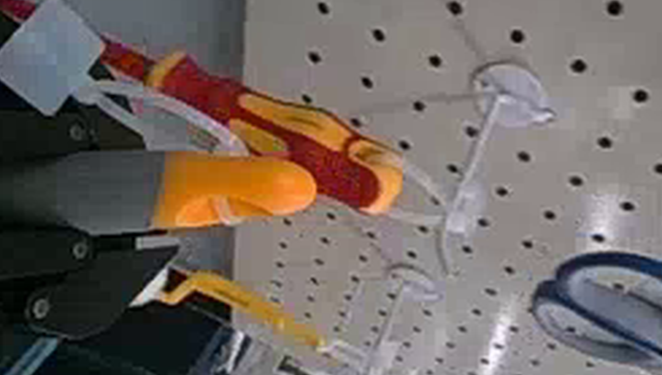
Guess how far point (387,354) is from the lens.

Maybe 49.1 centimetres.

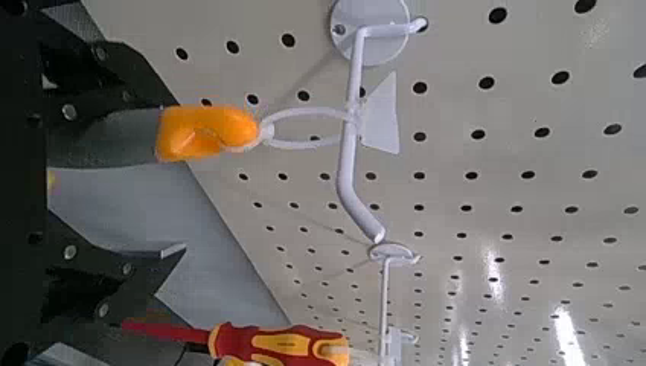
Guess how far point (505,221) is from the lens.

Maybe 21.0 centimetres.

